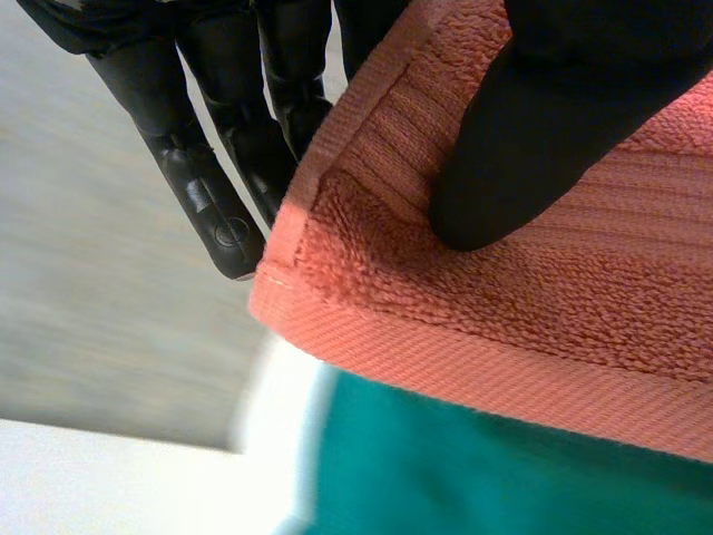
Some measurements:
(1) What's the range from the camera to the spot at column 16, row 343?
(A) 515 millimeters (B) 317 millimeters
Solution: (A) 515 millimeters
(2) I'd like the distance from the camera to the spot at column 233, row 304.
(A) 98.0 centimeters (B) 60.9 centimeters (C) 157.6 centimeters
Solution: (B) 60.9 centimeters
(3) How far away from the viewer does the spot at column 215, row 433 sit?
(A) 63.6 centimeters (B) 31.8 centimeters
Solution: (A) 63.6 centimeters
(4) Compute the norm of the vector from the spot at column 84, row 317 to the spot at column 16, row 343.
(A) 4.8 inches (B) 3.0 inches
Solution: (B) 3.0 inches
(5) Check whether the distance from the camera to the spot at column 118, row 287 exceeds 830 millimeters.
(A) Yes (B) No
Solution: (B) No
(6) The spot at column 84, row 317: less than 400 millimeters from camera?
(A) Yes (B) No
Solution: (B) No
